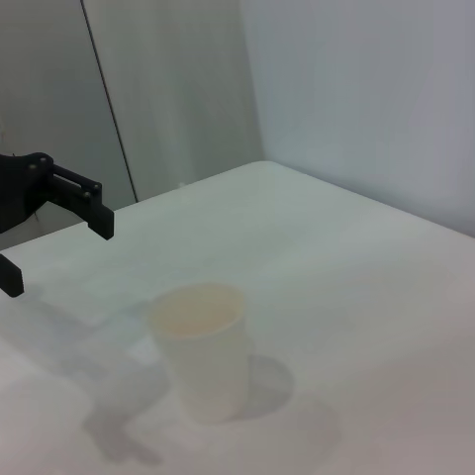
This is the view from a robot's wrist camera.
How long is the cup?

99 mm

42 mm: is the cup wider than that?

yep

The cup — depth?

443 mm

